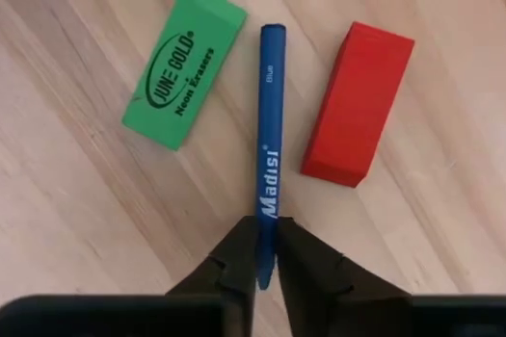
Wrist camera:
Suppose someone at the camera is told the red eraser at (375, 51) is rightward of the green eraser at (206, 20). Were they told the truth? yes
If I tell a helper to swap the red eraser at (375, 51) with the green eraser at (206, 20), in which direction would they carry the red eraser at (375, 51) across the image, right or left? left
